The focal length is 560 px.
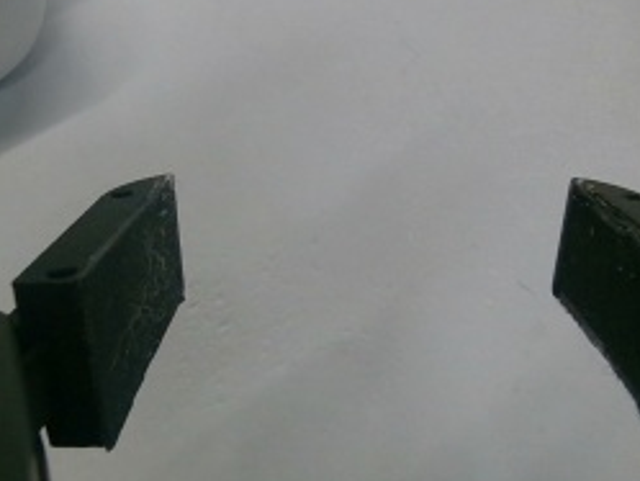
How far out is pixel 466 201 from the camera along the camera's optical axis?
202 millimetres

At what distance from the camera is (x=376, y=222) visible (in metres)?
0.198

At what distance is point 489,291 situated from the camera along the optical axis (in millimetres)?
189

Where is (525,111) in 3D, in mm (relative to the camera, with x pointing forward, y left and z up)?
(218, -82, 51)

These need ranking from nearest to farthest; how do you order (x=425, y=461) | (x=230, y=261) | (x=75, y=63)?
1. (x=425, y=461)
2. (x=230, y=261)
3. (x=75, y=63)

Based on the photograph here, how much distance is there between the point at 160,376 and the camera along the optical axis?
17.8cm

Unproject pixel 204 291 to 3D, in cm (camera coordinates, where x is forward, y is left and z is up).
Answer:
(18.8, 3.8, -1.7)

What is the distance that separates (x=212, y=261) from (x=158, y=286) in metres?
0.096

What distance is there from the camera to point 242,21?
232 millimetres

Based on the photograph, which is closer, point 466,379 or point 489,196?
point 466,379

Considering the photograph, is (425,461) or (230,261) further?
(230,261)

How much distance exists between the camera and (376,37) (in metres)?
0.230

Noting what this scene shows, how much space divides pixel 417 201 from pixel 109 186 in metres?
0.111

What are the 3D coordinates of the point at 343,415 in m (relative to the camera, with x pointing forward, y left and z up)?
(0.174, -0.007, -0.054)

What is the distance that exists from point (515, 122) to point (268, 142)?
0.317 feet

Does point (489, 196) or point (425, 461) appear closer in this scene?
point (425, 461)

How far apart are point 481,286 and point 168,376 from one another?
0.107m

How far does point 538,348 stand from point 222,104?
0.145 m

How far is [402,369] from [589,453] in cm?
6.2

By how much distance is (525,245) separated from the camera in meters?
0.196

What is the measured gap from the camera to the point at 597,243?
0.093 m

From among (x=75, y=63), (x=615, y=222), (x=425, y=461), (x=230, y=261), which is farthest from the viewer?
(x=75, y=63)

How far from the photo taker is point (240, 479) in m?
0.167
